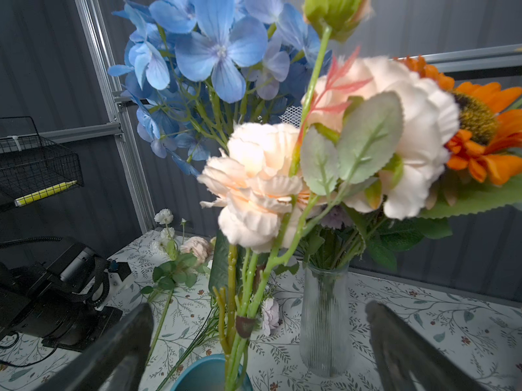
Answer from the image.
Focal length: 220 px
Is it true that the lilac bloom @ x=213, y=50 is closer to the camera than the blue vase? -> Yes
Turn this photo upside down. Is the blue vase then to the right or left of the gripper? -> Right
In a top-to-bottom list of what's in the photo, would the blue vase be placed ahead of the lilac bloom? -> No
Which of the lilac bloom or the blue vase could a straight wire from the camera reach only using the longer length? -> The blue vase
